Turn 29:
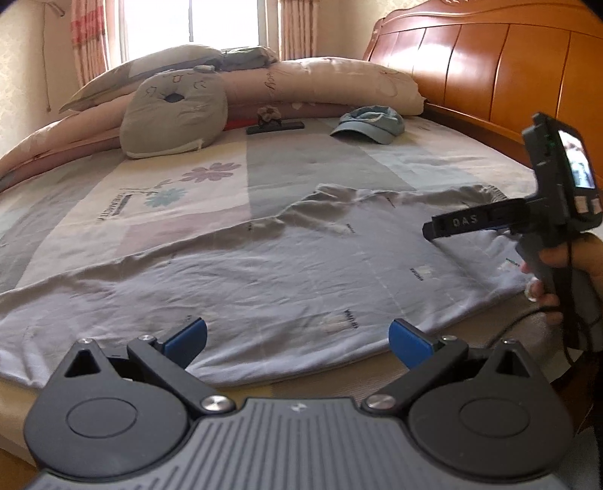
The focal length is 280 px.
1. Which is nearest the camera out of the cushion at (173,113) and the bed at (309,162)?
bed
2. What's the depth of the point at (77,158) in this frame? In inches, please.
29.9
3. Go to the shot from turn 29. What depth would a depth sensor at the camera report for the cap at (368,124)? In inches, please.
24.5
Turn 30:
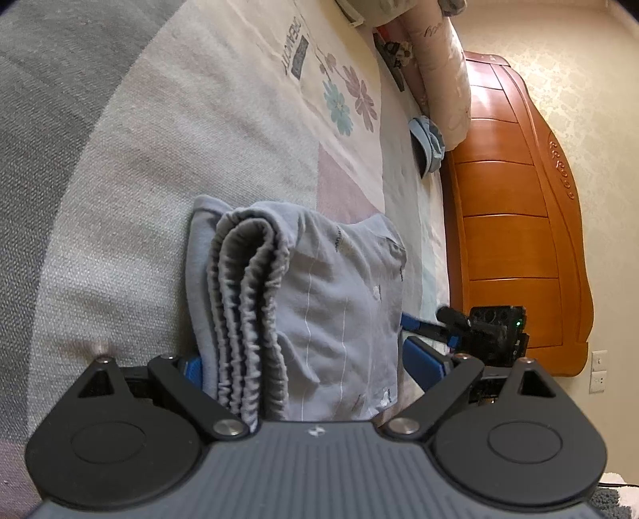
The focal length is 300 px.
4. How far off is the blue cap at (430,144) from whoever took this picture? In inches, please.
27.7
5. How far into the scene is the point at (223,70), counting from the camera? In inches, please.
5.8
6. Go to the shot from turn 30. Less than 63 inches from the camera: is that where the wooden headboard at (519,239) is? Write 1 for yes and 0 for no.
1
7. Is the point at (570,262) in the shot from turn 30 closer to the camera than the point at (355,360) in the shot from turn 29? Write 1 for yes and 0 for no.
0
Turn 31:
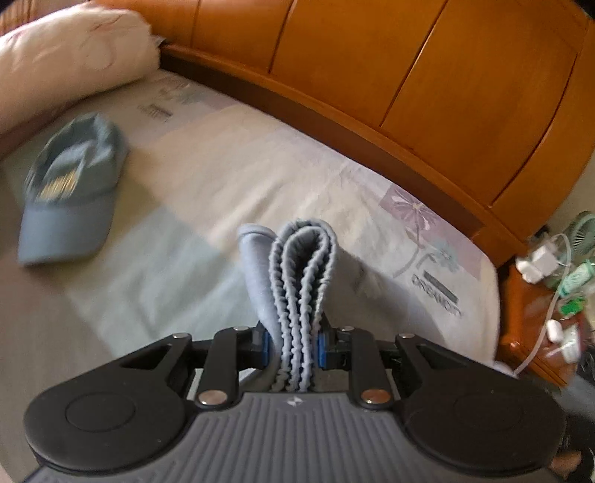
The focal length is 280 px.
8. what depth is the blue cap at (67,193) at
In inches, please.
10.2
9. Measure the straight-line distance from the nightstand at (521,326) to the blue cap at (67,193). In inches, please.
28.6
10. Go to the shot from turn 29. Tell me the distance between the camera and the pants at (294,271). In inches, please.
9.5
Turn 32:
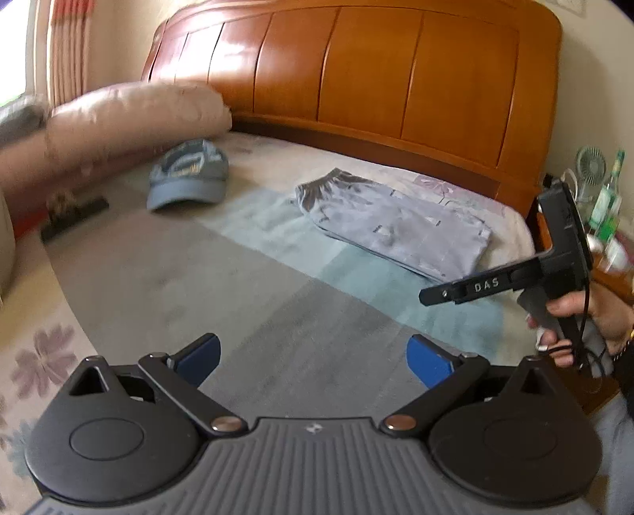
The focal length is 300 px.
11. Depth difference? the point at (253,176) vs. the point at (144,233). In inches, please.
7.5
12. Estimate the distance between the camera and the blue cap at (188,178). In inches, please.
19.5
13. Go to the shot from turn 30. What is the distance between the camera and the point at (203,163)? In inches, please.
5.4
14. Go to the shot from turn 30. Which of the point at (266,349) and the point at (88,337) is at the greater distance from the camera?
point at (266,349)
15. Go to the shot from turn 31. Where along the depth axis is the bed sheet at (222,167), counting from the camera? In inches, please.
15.8
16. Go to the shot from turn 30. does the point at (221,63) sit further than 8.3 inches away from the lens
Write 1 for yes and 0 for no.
0
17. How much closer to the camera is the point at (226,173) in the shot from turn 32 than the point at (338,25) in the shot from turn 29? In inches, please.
51.6
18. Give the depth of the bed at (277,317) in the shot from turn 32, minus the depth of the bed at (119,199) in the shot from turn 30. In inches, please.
8.0
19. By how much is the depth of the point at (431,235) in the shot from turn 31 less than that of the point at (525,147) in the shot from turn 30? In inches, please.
23.5
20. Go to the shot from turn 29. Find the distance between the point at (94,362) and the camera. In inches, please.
2.7
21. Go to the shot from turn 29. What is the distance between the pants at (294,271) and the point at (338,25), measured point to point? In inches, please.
105.4
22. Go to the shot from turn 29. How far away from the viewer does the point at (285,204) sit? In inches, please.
13.9
